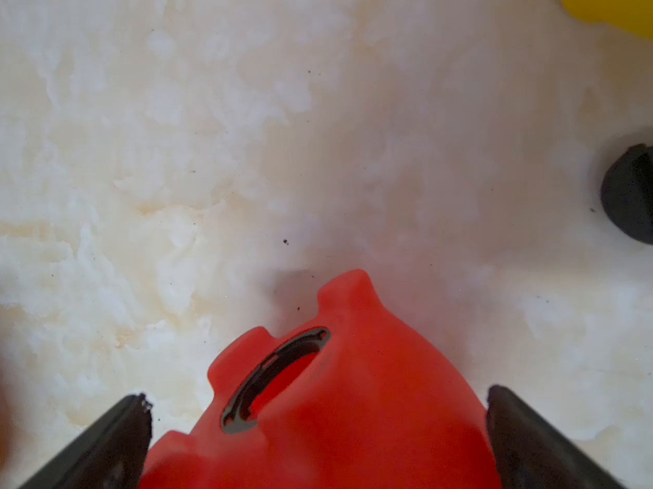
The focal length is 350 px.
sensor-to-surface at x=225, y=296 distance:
0.19 m
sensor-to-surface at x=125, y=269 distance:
0.20 m
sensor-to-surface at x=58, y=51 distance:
0.20 m
